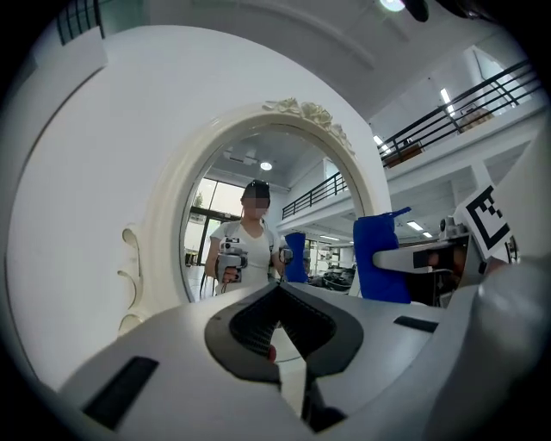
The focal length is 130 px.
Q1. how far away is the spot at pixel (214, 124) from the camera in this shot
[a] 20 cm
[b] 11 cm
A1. [a]

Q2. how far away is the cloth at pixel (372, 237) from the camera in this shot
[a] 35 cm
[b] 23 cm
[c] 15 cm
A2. [c]

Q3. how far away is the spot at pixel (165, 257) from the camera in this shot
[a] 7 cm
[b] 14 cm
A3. [b]

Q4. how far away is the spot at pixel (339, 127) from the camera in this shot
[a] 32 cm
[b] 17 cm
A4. [a]

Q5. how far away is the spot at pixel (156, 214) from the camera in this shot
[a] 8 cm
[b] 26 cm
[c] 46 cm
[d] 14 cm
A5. [d]

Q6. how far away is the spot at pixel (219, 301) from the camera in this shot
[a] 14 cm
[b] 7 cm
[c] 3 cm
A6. [b]

